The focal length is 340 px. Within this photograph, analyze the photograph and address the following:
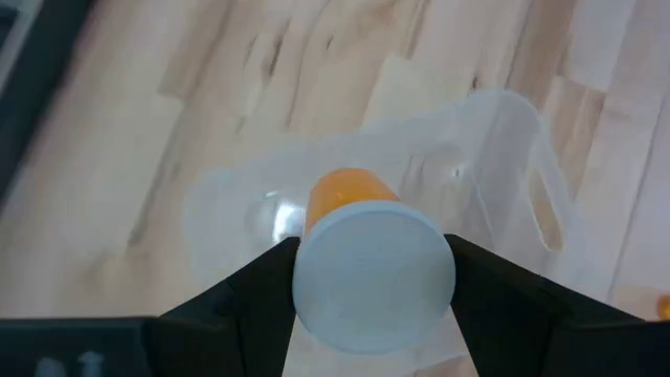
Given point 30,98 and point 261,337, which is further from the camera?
point 30,98

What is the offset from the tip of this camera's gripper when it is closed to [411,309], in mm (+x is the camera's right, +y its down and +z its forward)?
(10, 12, -19)

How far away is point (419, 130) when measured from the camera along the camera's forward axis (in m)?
0.260

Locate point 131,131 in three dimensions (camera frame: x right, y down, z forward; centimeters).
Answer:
(-15.5, -4.5, 25.3)

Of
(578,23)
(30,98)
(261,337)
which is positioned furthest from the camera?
(578,23)

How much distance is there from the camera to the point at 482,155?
25.9cm

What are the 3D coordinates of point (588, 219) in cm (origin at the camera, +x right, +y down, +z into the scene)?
(19.2, 2.1, 25.7)

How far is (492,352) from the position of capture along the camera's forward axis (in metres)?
0.076

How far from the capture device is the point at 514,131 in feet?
0.858

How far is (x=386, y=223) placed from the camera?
0.086 metres

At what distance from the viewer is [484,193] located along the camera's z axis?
10.11 inches

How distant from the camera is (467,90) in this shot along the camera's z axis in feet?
0.864

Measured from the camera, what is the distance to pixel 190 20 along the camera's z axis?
26.2 centimetres

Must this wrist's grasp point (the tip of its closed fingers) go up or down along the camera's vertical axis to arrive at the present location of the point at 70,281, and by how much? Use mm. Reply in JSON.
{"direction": "down", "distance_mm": 46}

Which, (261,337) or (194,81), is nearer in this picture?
(261,337)

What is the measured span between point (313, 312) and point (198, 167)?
0.197 meters

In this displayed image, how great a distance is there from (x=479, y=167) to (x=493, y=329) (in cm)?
20.4

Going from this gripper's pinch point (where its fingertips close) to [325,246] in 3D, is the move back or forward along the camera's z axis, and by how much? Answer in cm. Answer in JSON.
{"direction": "back", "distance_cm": 2.3}

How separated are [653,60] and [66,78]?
460mm

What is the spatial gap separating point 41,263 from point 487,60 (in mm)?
368

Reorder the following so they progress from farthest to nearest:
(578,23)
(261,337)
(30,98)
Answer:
(578,23)
(30,98)
(261,337)

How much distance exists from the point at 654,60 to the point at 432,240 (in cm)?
31.5

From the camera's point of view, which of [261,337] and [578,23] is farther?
[578,23]

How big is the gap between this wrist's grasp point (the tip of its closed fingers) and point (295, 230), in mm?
148

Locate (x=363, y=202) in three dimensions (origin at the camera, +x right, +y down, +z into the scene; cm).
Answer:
(0.7, 0.3, 8.8)

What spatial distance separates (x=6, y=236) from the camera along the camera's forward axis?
0.244m

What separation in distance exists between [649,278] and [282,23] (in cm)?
34.2
